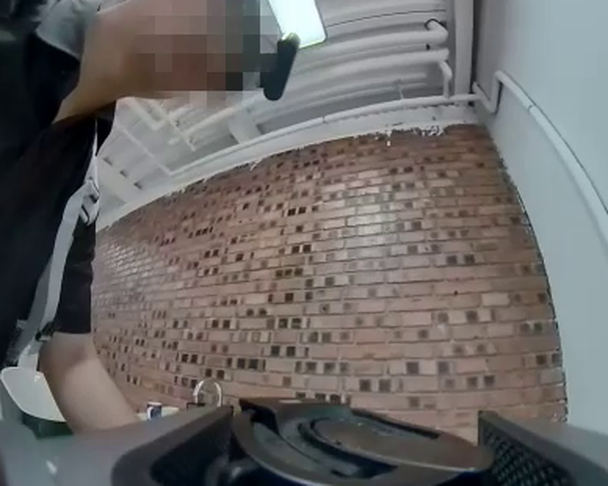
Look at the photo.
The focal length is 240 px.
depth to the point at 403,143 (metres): 1.247
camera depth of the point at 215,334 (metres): 1.095
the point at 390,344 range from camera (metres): 0.743
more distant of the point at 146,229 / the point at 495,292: point at 146,229
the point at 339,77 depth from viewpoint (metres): 1.299
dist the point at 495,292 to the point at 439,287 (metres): 0.215
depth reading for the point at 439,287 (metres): 0.773
